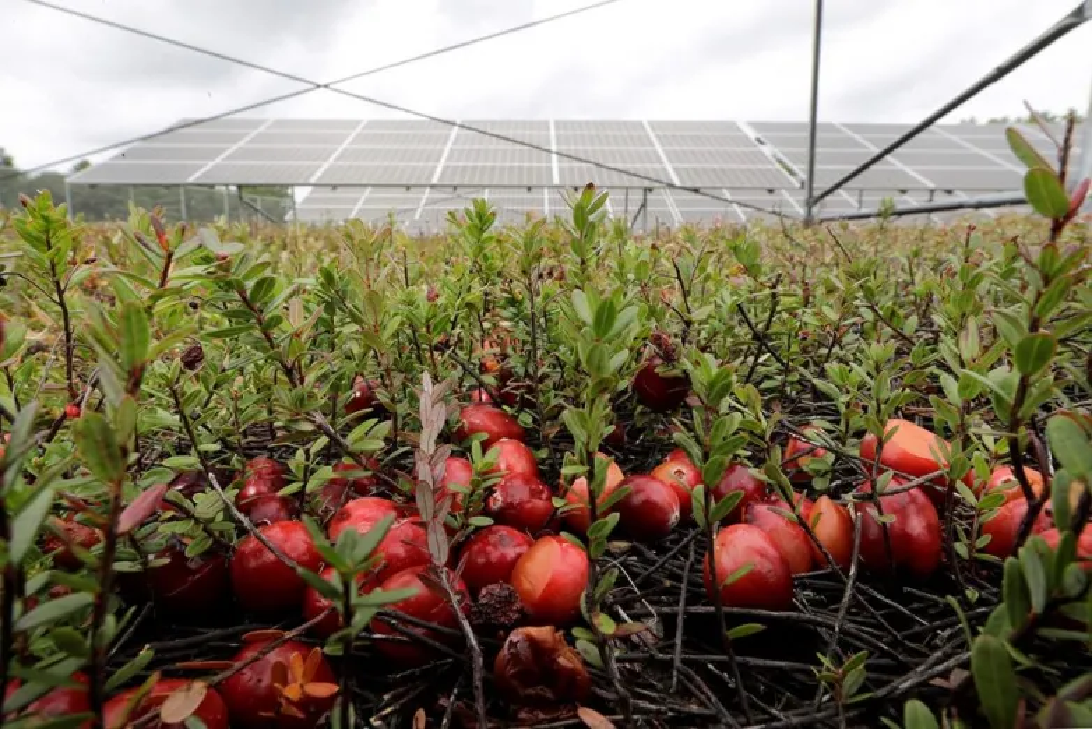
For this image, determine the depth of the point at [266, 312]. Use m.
0.127 metres.
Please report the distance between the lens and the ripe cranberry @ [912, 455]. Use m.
0.146 metres.
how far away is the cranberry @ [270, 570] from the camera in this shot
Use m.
0.117 metres.
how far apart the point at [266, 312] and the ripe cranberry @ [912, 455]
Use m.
0.123 metres.
